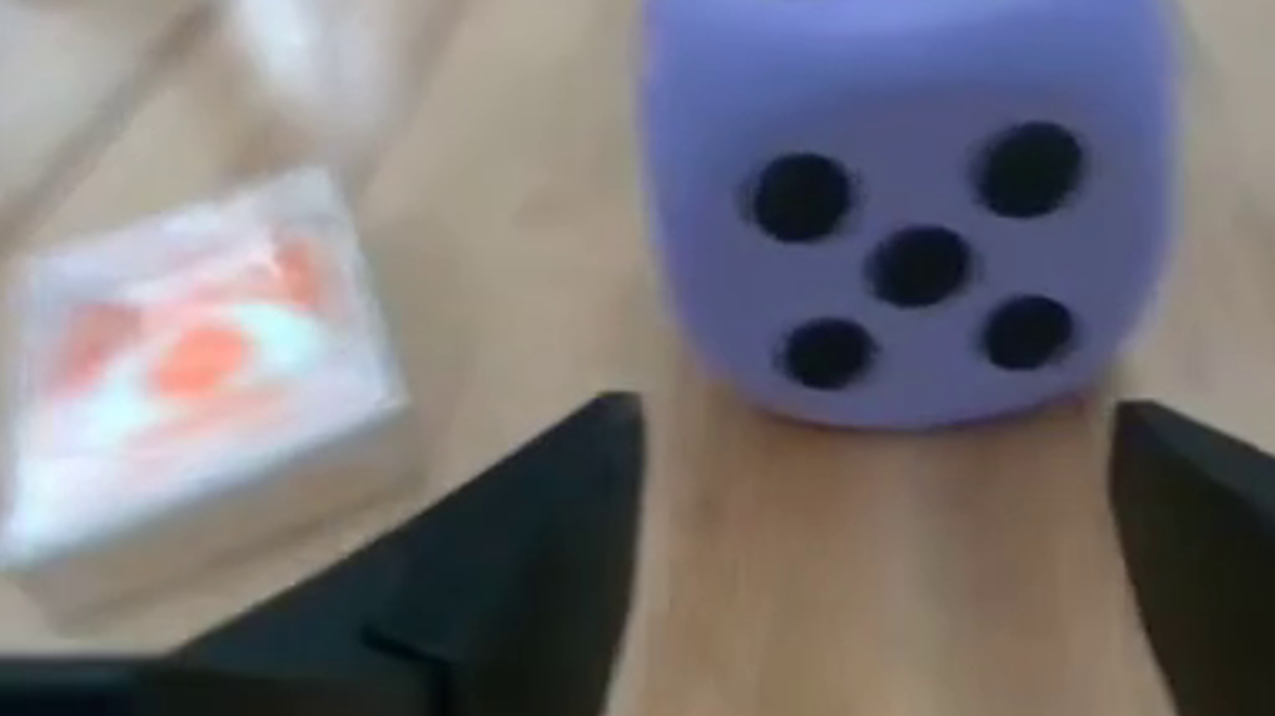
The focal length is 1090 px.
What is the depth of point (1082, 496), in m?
0.181
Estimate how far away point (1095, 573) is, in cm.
16.9
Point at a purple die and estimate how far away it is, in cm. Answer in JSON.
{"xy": [915, 152], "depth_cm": 15.6}
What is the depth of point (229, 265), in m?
0.225
